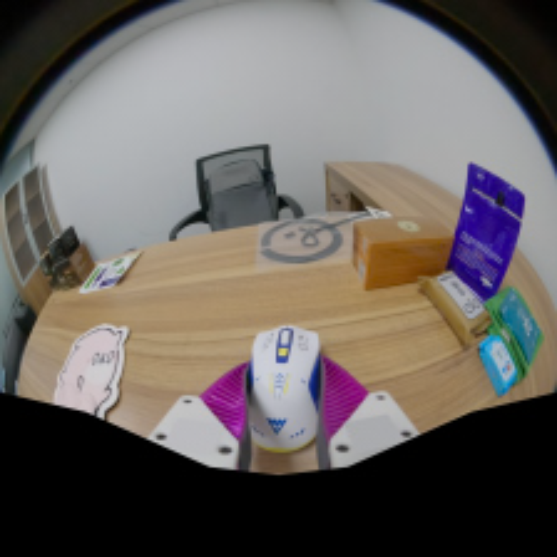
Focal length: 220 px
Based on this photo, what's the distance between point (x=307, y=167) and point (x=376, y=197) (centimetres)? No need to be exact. roughly 98 cm
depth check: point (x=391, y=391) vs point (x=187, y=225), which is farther Point (x=187, y=225) is farther.
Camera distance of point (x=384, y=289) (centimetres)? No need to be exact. Approximately 28 cm.
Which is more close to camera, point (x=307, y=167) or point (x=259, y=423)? It looks like point (x=259, y=423) is nearer.
